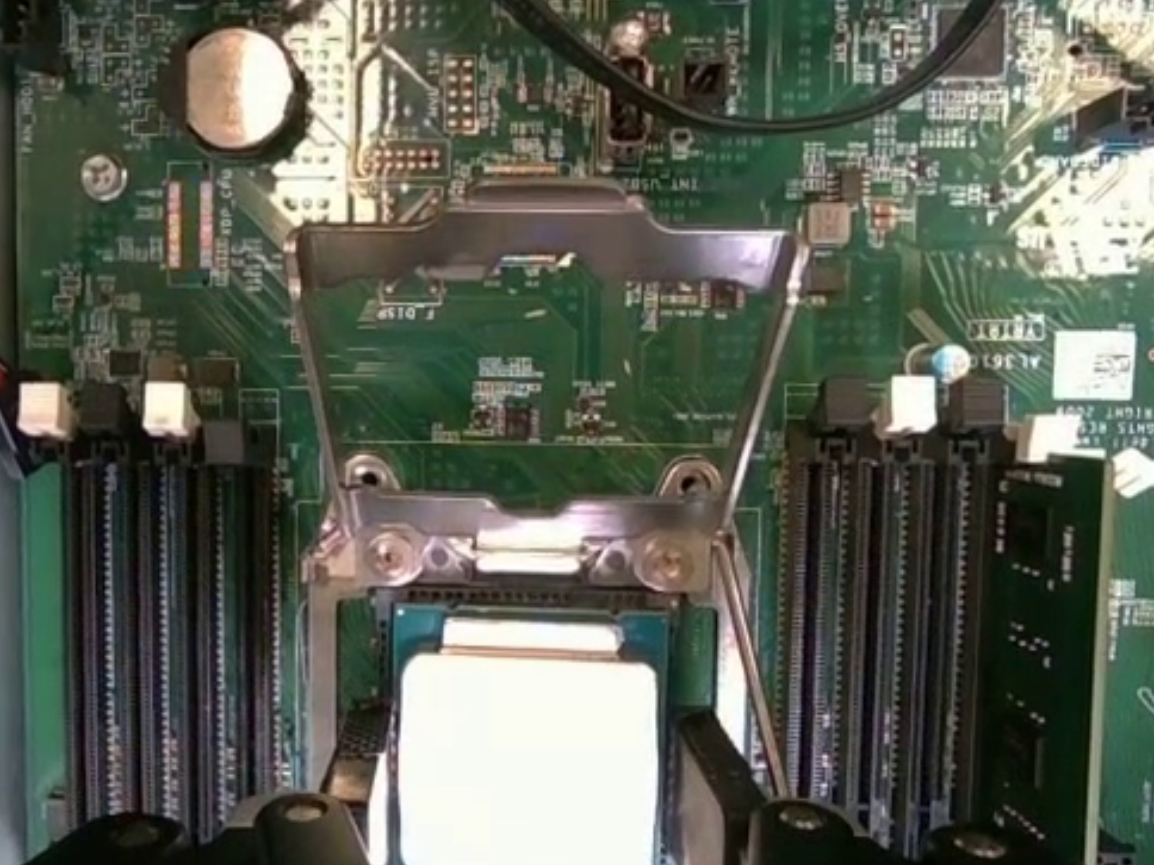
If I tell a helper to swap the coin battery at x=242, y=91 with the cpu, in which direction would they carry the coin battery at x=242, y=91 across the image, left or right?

Right.

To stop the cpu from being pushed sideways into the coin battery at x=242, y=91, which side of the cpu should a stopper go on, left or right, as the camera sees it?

Left.

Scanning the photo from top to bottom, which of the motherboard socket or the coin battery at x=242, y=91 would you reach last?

The motherboard socket.

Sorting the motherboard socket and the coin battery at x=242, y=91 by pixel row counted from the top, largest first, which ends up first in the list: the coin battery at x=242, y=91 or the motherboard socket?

The motherboard socket.

